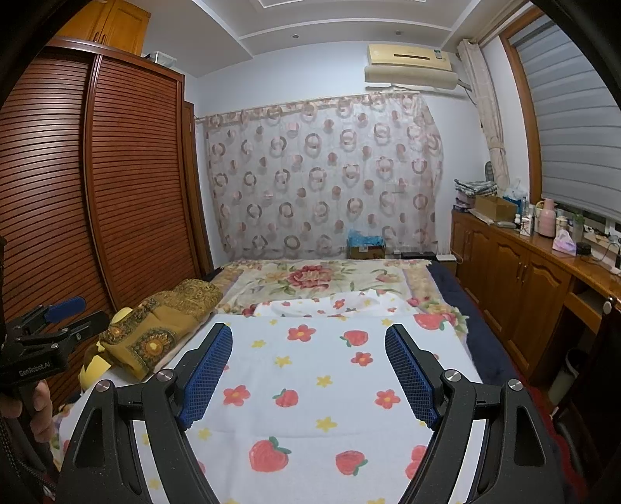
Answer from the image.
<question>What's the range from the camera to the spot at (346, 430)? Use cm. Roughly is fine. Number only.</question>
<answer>23</answer>
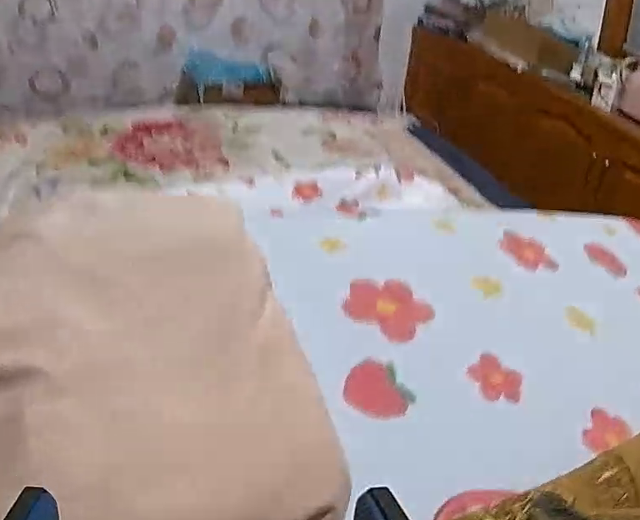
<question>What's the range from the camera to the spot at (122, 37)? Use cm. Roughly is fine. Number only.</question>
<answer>169</answer>
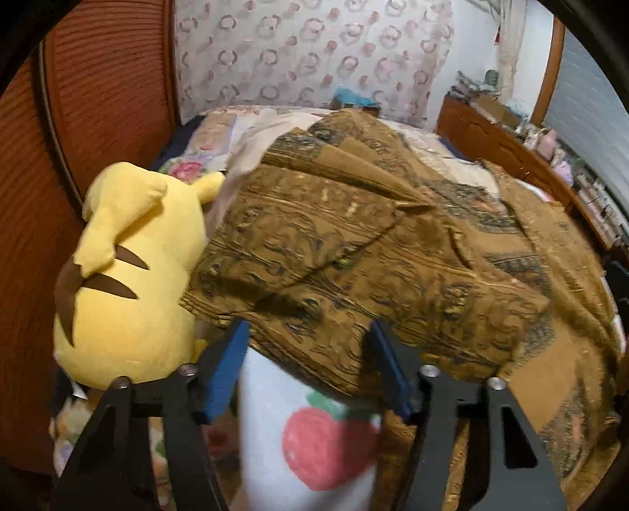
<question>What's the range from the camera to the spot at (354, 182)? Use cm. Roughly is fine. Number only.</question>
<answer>14</answer>
